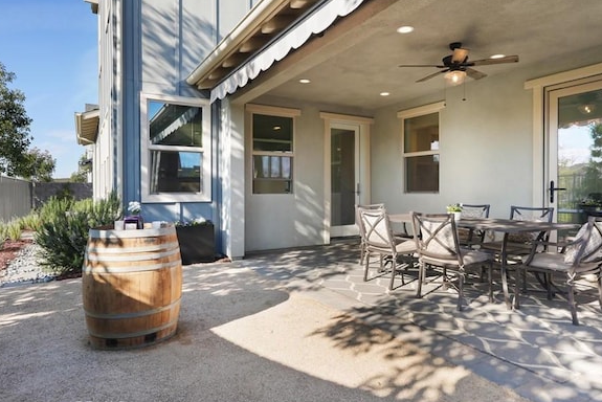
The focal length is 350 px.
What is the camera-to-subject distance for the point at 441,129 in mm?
6192

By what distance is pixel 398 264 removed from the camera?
5.08 meters

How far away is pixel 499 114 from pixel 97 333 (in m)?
5.70

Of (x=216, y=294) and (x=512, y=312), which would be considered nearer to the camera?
(x=512, y=312)

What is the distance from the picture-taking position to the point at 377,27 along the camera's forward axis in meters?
2.79

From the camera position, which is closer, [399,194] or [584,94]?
[584,94]

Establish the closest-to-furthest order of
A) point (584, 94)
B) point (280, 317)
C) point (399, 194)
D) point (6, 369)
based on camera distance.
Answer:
1. point (6, 369)
2. point (280, 317)
3. point (584, 94)
4. point (399, 194)

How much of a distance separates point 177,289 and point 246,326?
2.16 feet

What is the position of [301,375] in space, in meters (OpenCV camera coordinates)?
(0.00, 1.03, 2.10)

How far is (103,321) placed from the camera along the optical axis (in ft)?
7.72

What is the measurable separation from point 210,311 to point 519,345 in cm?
244

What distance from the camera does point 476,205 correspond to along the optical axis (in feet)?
17.4

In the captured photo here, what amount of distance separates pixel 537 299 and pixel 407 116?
4.27 metres

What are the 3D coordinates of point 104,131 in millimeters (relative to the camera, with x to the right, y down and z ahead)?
(-4266, -1514, 7650)

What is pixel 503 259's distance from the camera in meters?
3.40

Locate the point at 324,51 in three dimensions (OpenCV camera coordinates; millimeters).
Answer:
(223, -1441, 3364)

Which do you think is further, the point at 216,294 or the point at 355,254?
the point at 355,254

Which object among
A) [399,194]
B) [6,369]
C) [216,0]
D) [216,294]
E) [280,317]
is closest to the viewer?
[6,369]

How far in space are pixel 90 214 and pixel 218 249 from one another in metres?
1.85

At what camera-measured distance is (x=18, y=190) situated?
1002 centimetres

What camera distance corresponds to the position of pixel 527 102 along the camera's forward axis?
4954 millimetres

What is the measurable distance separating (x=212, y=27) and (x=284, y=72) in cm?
235

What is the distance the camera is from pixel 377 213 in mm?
4116
